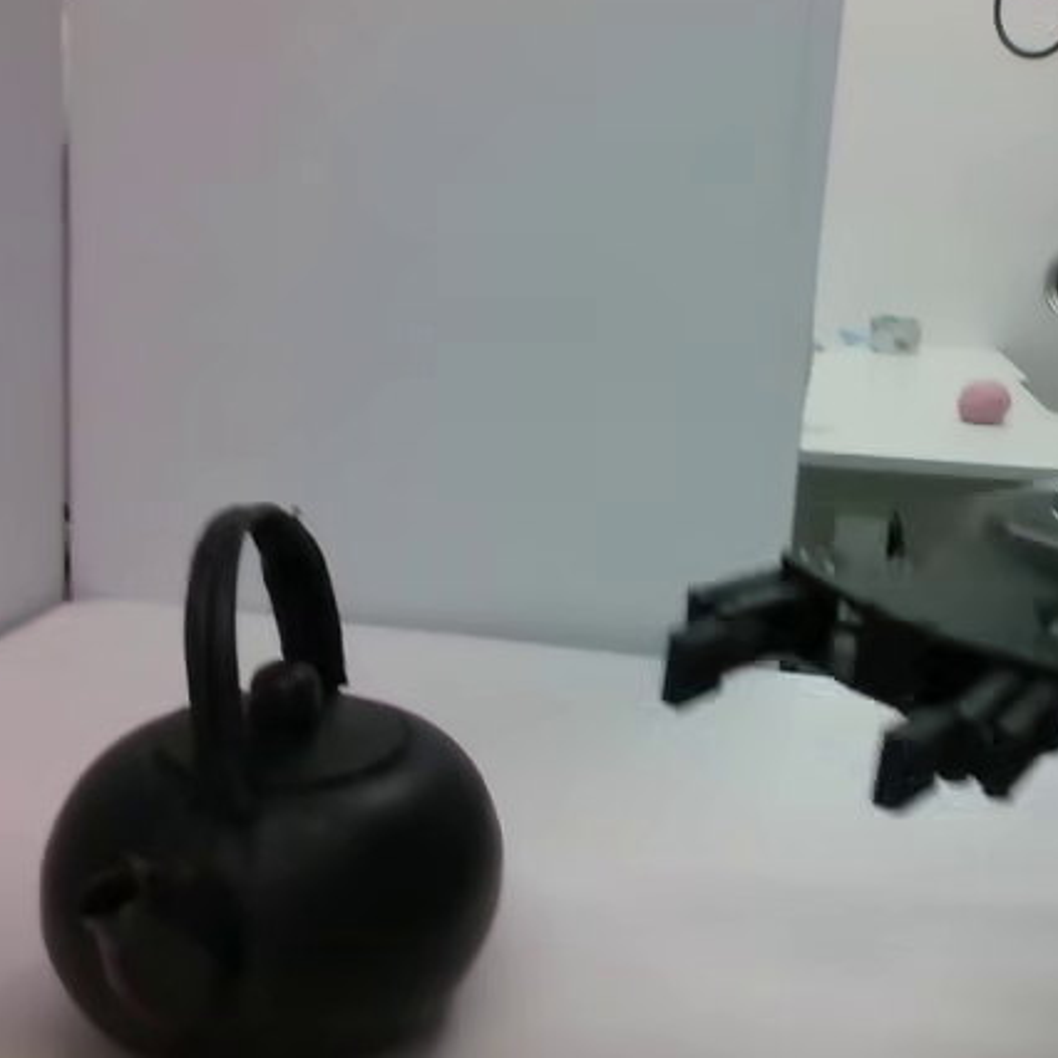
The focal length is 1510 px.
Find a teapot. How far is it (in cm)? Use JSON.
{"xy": [271, 870], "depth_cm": 38.6}
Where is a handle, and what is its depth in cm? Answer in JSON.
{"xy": [289, 550], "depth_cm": 44.5}
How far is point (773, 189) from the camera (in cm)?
78.0
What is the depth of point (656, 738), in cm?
70.8
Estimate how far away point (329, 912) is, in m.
0.391
